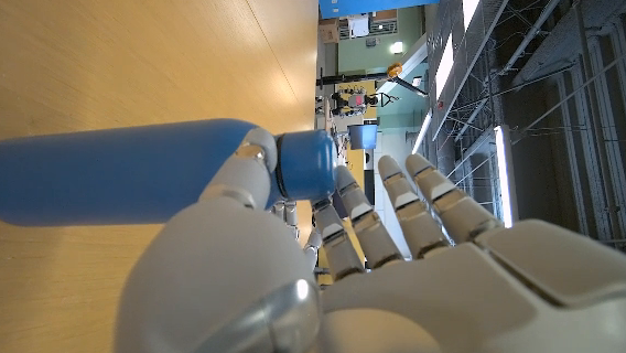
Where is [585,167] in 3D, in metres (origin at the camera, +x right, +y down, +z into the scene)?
(3.679, -0.112, 3.107)

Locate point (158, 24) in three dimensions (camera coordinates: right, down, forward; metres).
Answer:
(-0.206, -0.184, 0.356)

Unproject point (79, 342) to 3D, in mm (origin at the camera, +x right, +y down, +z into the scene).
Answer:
(-222, 147, 237)

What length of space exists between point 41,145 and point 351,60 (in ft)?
22.613

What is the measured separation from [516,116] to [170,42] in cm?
539.0

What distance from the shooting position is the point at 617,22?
9.166 feet

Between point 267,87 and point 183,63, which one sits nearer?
point 183,63

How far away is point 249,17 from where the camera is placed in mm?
621

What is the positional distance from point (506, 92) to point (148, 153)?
17.786ft

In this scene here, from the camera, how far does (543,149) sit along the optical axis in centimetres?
380.5

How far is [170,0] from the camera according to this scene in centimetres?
37.9

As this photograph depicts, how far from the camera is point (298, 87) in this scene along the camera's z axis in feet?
3.288

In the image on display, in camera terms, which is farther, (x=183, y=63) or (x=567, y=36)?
(x=567, y=36)

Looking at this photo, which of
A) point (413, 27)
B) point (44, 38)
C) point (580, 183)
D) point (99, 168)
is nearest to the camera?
point (99, 168)

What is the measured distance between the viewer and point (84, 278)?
0.244m

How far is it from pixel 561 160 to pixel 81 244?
524.1cm

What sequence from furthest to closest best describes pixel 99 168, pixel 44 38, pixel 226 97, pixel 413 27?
pixel 413 27 > pixel 226 97 > pixel 44 38 > pixel 99 168

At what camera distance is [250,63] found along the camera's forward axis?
0.618m

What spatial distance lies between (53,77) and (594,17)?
15.417ft

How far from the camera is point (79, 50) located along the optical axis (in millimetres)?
259

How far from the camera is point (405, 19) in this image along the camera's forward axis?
242.14 inches

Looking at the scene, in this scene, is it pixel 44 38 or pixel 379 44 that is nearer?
pixel 44 38

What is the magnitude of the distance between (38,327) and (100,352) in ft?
0.218
